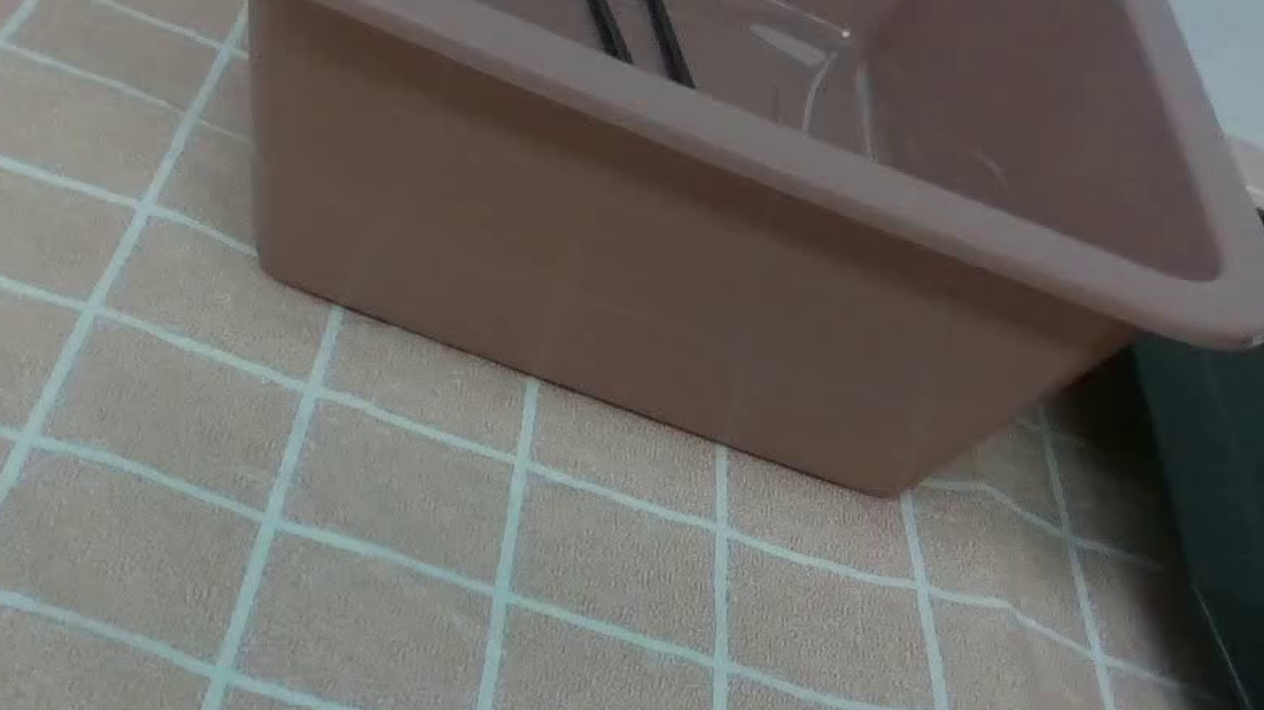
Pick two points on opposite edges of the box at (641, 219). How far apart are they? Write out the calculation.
True span ≈ 20.4 cm
Opposite edges: (255, 219), (1258, 219)
Span in pixels = 1258 - 255 = 1003 px
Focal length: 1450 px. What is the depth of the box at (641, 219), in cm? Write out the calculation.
Depth = focal length × true span / span in pixels = 1450 × 20.4 / 1003 = 29.5 cm
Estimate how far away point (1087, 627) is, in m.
0.335
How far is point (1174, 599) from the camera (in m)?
0.352
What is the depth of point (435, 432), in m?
0.305
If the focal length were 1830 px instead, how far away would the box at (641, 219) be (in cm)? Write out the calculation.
Depth = focal length × true span / span in pixels = 1830 × 20.4 / 1003 = 37.2 cm
